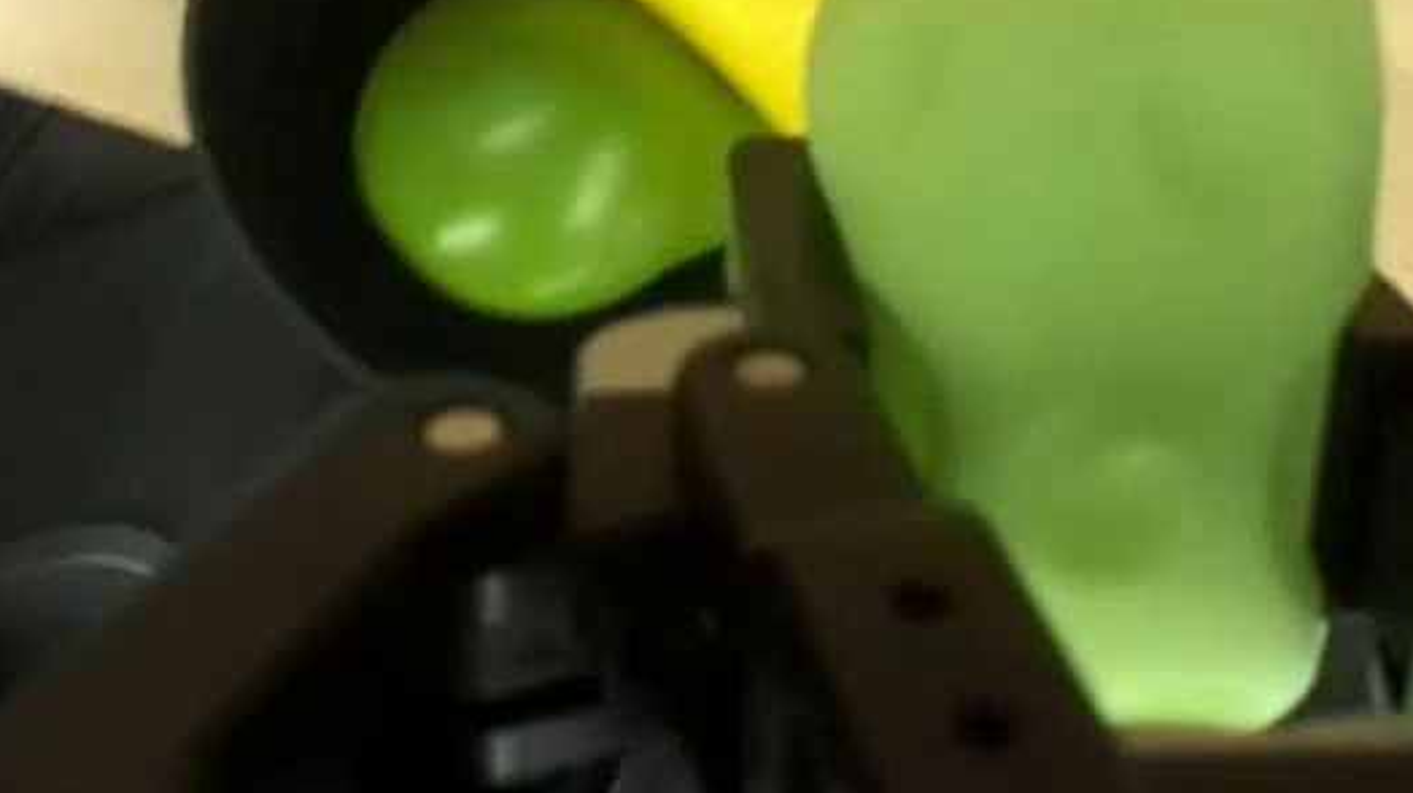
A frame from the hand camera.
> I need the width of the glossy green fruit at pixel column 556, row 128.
Just about 6.6cm.
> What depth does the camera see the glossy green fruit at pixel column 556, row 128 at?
35.1cm.
